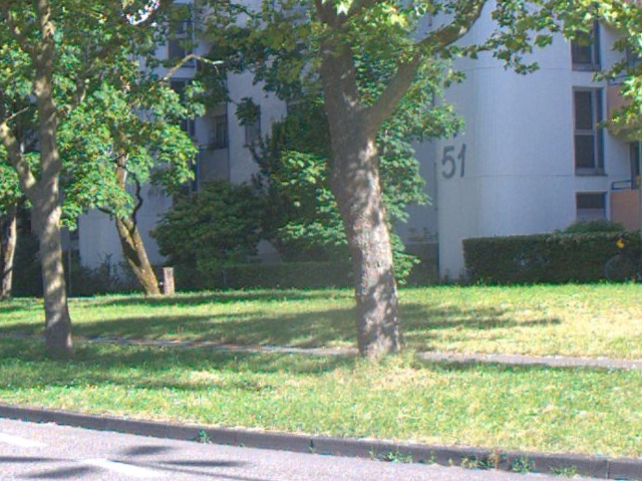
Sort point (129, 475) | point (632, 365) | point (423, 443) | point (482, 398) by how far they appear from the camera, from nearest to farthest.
point (129, 475) < point (423, 443) < point (482, 398) < point (632, 365)

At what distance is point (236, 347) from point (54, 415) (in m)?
8.81

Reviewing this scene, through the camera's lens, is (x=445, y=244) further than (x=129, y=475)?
Yes

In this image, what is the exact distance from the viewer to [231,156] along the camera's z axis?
60763 millimetres

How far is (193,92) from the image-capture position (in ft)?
171

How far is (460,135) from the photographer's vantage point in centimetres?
4448

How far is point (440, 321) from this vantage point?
28905 millimetres

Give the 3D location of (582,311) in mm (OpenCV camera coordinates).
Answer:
(4494, 1175, 28517)

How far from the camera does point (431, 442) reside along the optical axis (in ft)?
44.9

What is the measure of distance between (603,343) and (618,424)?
10674 mm

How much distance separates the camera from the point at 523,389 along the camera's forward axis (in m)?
16.9

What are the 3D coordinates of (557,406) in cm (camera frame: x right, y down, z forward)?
(221, 150, 1545)

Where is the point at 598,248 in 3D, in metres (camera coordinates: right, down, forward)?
(6.56, 0.19, 39.35)

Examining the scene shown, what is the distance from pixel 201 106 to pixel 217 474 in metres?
40.2

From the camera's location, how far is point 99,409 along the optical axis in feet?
55.7

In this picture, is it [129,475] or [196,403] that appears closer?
[129,475]

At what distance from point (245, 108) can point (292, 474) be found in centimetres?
4088

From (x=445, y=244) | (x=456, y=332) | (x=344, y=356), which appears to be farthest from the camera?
(x=445, y=244)

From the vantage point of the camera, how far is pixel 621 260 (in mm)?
38700

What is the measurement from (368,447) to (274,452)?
2.72 feet

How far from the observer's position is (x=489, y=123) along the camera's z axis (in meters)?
43.7

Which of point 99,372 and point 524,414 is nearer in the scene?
point 524,414

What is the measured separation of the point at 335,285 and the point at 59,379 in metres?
21.7
